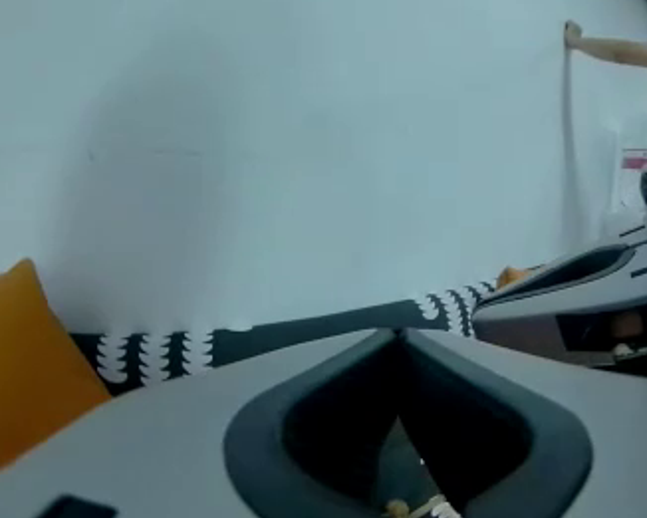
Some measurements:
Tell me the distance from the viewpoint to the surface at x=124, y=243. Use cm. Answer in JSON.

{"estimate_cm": 47.7}

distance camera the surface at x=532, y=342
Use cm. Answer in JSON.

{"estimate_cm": 12.5}

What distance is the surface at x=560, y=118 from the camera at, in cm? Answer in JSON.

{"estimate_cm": 79.9}

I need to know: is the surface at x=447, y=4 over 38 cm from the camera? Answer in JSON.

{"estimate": true}

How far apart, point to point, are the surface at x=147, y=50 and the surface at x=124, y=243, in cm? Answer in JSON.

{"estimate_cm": 31.0}

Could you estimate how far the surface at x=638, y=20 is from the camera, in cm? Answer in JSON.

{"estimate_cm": 93.3}

